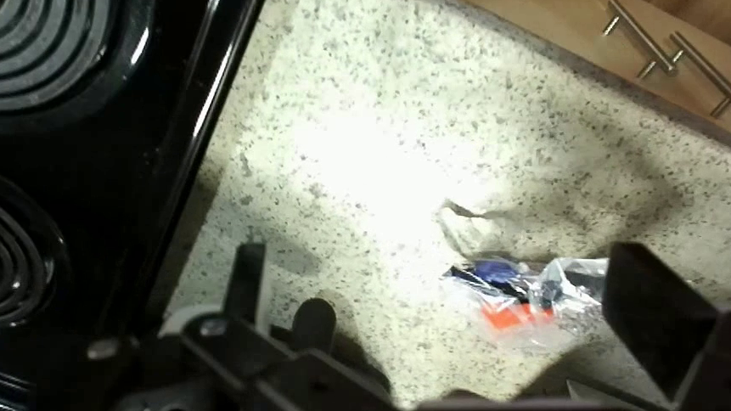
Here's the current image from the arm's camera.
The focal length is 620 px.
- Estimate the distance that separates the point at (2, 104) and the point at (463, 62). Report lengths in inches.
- They're about 11.7 inches apart.
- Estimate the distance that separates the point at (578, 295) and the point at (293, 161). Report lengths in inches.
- They're about 8.7 inches apart.
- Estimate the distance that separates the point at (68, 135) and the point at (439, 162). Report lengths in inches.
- They're about 10.2 inches apart.
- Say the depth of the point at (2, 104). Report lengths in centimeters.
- The depth is 37.5 centimeters.
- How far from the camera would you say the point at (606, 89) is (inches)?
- 16.9 inches, roughly.
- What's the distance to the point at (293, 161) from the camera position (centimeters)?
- Estimated at 46.8 centimeters.
